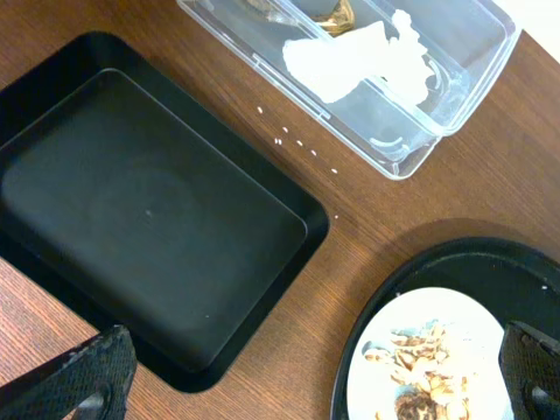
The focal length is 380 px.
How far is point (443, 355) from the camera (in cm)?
36.9
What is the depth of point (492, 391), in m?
0.375
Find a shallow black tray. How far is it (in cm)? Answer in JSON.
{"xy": [113, 191], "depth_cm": 32.9}
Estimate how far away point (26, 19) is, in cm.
34.6
